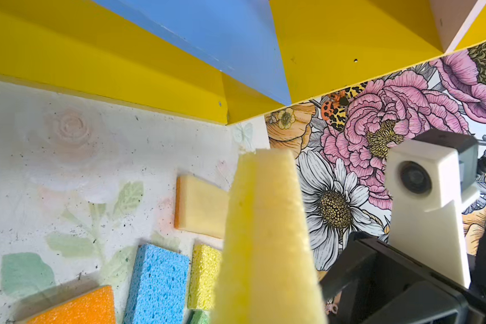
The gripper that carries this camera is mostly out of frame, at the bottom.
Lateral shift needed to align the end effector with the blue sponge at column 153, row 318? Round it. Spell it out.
four inches left
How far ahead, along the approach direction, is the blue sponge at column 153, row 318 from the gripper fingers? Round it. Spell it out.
five inches
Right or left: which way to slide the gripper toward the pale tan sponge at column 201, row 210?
left
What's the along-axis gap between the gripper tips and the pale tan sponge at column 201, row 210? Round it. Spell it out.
eleven inches
